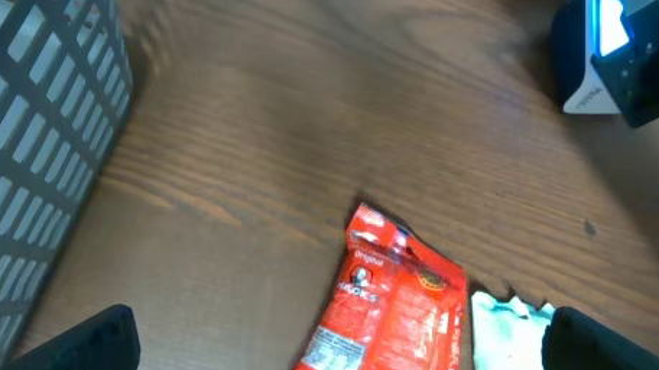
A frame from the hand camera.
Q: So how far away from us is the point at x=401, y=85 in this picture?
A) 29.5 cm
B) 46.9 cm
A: B)
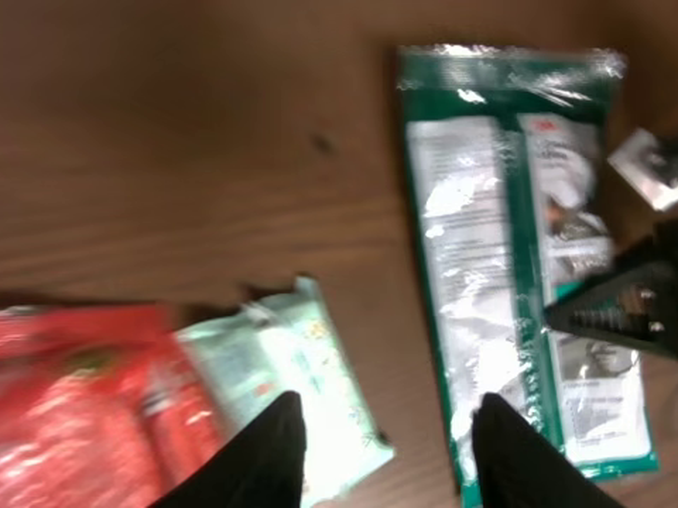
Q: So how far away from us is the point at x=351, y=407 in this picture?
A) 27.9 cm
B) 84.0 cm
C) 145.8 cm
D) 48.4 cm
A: A)
